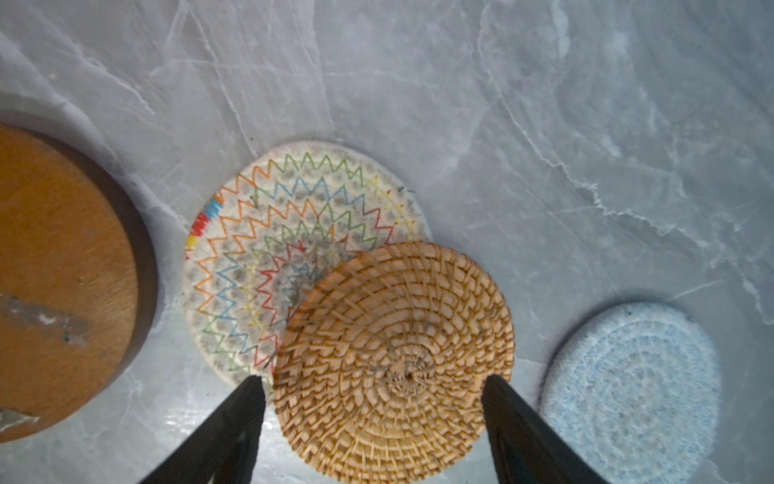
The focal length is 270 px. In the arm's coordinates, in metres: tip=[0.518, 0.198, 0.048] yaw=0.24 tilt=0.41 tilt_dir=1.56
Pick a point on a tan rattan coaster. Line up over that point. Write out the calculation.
Tan rattan coaster: pixel (393, 360)
Where the gripper would land: (370, 363)
Gap right in the image ≈ 0.009 m
Gap up in the image ≈ 0.000 m
Image right, in the arm's axes = (cos(yaw), sin(yaw)) = (cos(0.24), sin(0.24)) = (0.971, 0.238)
Image up, in the arm's axes = (-sin(yaw), cos(yaw)) = (-0.238, 0.971)
Move = gap right × image right + gap up × image up = 0.009 × (0.971, 0.238) + 0.000 × (-0.238, 0.971) = (0.009, 0.002) m
Goal = tip + move = (0.518, 0.198) + (0.009, 0.002) = (0.527, 0.200) m
Distance to move = √(0.009² + 0.002²) = 0.009 m
Lined up already (within 0.02 m)? 0.009 < 0.02, so yes
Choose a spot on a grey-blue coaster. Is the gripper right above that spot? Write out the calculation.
Grey-blue coaster: pixel (628, 389)
Where the gripper would land: (370, 363)
Gap right in the image ≈ 0.133 m
Gap up in the image ≈ -0.026 m
Image right, in the arm's axes = (cos(yaw), sin(yaw)) = (cos(0.24), sin(0.24)) = (0.971, 0.238)
Image up, in the arm's axes = (-sin(yaw), cos(yaw)) = (-0.238, 0.971)
Move = gap right × image right + gap up × image up = 0.133 × (0.971, 0.238) + (-0.026) × (-0.238, 0.971) = (0.135, 0.006) m
Goal = tip + move = (0.518, 0.198) + (0.135, 0.006) = (0.653, 0.204) m
Distance to move = √(0.135² + 0.006²) = 0.135 m
Lined up (within 0.02 m)? 0.135 ≥ 0.02, so no
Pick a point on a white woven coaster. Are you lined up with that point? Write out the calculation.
White woven coaster: pixel (272, 251)
Where the gripper would land: (370, 363)
Gap right in the image ≈ -0.039 m
Gap up in the image ≈ 0.042 m
Image right, in the arm's axes = (cos(yaw), sin(yaw)) = (cos(0.24), sin(0.24)) = (0.971, 0.238)
Image up, in the arm's axes = (-sin(yaw), cos(yaw)) = (-0.238, 0.971)
Move = gap right × image right + gap up × image up = -0.039 × (0.971, 0.238) + 0.042 × (-0.238, 0.971) = (-0.048, 0.032) m
Goal = tip + move = (0.518, 0.198) + (-0.048, 0.032) = (0.470, 0.230) m
Distance to move = √((-0.048)² + 0.032²) = 0.058 m
Lined up (within 0.02 m)? 0.058 ≥ 0.02, so no
